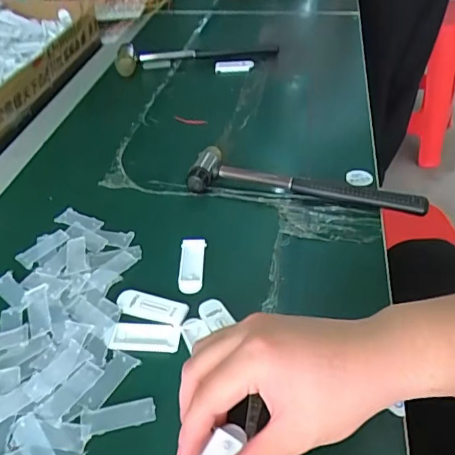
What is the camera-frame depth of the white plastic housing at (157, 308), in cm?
38.3
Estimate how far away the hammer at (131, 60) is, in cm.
73.8
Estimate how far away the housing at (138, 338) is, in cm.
36.5
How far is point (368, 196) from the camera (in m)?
0.48
